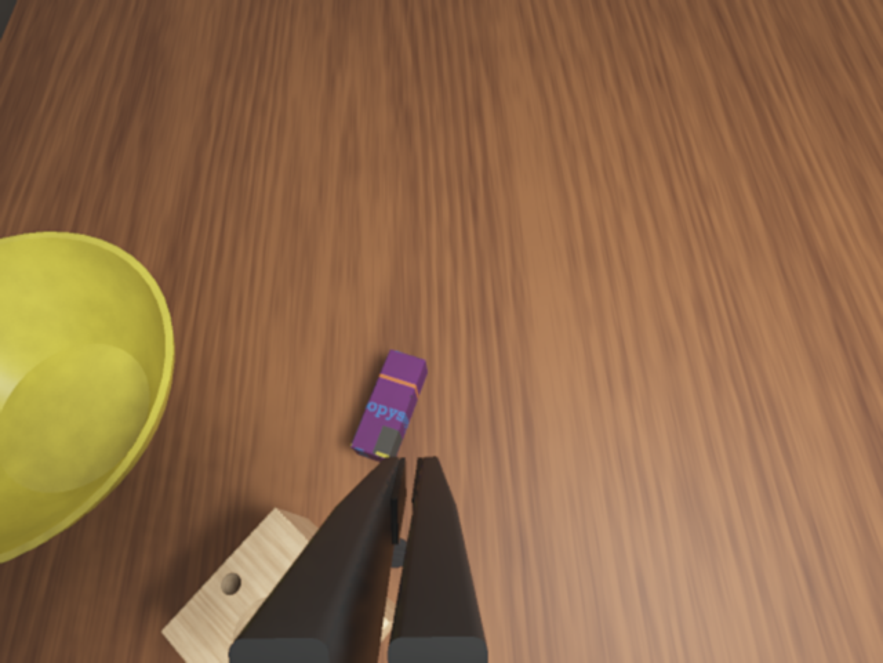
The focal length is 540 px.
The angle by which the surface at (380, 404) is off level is 0°.
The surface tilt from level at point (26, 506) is 51°.
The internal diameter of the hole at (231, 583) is 1 centimetre.
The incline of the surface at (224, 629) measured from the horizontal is 0°.
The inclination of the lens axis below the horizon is 66°.
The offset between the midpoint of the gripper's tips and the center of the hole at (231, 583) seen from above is 12 centimetres.
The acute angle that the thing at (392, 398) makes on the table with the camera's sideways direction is 71°.
